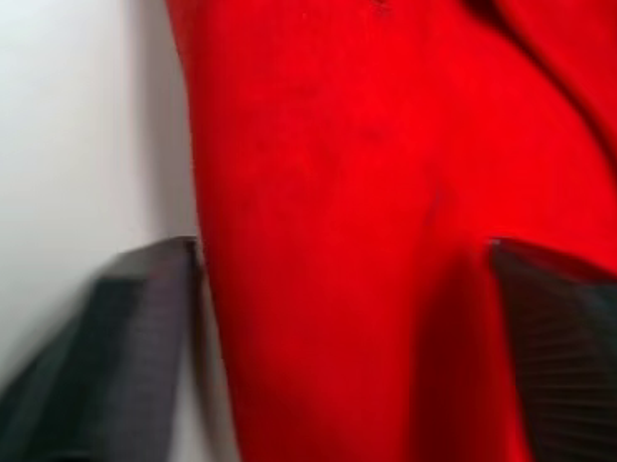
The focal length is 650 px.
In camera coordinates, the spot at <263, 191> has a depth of 94 mm.
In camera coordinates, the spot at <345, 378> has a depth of 86 mm.
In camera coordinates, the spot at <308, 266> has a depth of 91 mm.
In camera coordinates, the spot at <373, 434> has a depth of 84 mm.
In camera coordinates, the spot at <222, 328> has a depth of 91 mm.
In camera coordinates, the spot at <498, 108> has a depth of 134 mm.
